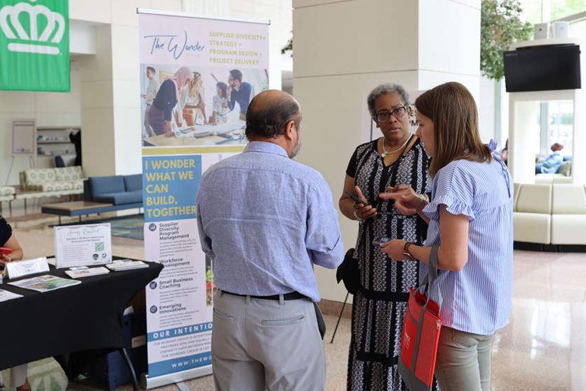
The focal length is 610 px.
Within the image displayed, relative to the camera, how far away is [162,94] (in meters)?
3.63

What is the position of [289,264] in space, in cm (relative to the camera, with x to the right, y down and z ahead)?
(-1, 23, 205)

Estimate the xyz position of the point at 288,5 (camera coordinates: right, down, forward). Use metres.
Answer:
(-0.12, -5.12, 16.24)

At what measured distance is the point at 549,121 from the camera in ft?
49.2

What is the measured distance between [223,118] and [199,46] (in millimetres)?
472

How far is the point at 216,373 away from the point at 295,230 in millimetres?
617

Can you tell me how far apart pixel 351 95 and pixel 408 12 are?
77cm

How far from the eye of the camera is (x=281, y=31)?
16.4 meters

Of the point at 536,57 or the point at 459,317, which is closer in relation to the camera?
the point at 459,317

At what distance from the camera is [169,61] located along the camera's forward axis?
11.9ft

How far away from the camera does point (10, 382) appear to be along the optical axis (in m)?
3.41

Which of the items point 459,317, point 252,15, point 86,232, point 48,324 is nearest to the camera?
point 459,317

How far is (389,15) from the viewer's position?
4.66 metres

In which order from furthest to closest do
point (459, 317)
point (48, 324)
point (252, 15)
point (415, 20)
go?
point (252, 15)
point (415, 20)
point (48, 324)
point (459, 317)

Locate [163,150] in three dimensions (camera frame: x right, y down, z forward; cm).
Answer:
(-78, -27, 364)

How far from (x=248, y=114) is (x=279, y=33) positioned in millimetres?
14863

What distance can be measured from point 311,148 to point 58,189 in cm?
947

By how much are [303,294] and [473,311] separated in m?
0.56

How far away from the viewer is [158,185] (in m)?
3.64

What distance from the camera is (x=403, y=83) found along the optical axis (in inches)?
184

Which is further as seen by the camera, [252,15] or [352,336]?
[252,15]

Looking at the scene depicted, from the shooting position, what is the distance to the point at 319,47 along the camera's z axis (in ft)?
16.6

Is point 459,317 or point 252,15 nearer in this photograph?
point 459,317
